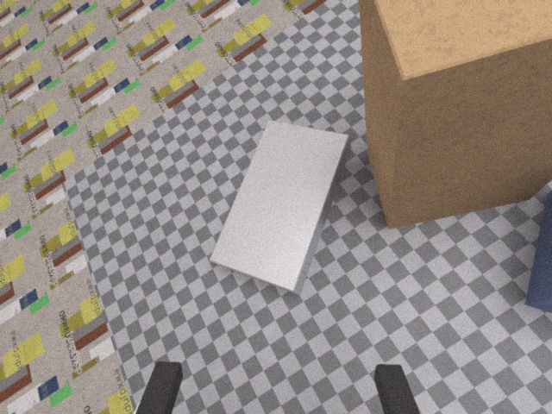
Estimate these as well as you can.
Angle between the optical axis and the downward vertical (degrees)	25°
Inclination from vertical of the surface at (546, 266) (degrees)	0°
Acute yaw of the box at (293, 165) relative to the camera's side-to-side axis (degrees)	69°
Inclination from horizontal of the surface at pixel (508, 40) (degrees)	1°
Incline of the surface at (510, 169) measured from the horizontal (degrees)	90°
